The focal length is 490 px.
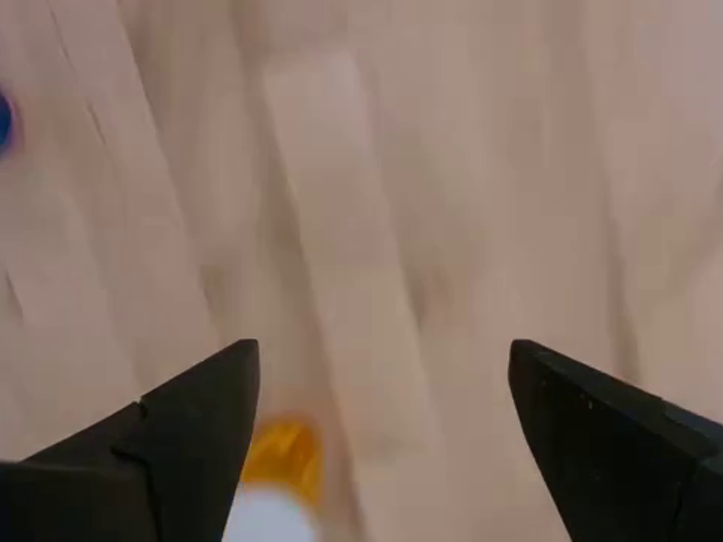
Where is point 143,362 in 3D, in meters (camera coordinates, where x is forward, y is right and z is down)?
(0.229, -0.104, 0.043)

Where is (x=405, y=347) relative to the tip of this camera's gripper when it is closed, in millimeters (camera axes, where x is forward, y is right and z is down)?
(114, 13, 15)

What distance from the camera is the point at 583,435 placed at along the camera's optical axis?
0.08 m

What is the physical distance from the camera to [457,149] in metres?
0.21

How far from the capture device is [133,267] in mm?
222

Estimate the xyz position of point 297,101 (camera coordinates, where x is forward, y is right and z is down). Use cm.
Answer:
(20.7, -2.7, -7.2)

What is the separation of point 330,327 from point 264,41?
0.13 meters

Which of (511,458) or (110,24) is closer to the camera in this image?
(110,24)

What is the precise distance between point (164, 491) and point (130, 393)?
193 mm

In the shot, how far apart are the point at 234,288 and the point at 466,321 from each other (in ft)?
0.35

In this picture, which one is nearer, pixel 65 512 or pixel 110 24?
pixel 65 512

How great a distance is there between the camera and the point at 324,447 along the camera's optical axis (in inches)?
9.17

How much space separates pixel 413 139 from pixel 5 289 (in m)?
0.20

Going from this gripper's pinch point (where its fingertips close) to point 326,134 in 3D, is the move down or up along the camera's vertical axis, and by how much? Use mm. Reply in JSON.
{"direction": "up", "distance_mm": 78}

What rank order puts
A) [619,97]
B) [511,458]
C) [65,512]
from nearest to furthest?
[65,512], [619,97], [511,458]

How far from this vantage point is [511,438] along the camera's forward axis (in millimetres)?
230

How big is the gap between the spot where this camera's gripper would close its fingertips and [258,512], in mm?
96

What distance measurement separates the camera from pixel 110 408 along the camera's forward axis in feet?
0.77

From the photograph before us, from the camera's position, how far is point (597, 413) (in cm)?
7.7

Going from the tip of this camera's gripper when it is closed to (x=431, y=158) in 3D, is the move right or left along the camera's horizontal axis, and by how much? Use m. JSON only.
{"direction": "right", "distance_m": 0.023}

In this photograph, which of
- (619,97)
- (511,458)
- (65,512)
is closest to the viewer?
(65,512)

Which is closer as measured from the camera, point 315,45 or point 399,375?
point 315,45

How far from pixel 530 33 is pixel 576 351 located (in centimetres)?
13.7

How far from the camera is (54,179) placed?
0.22 metres

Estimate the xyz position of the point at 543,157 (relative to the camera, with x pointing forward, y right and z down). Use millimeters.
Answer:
(208, 76, -48)

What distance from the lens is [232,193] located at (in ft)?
0.70

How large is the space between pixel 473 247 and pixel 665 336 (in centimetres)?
9.4
